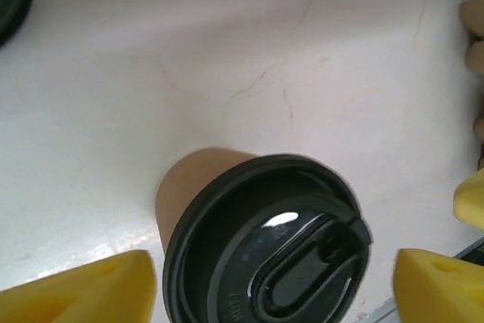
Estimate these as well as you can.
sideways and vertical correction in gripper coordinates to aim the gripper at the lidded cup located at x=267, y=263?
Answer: Left by 0.1 in, then down by 1.1 in.
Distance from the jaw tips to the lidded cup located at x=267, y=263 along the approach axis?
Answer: 1.1 in.
